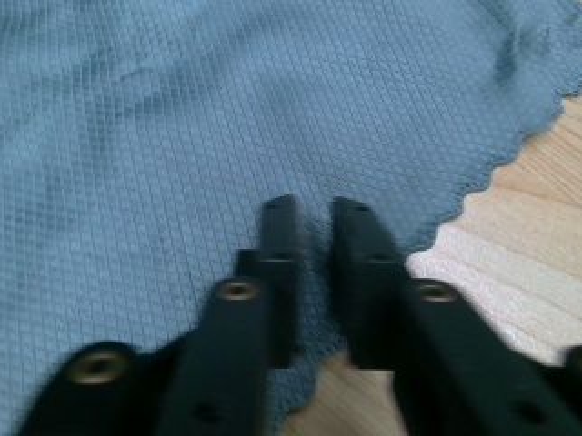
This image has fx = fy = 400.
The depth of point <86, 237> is 0.100 m.
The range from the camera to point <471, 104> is 0.118 m.
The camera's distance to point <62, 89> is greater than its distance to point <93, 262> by 0.028 m.
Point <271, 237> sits 0.082 m from the camera.
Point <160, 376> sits 0.061 m from the camera.
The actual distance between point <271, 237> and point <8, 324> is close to 0.067 m.
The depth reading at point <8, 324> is 0.091 m.
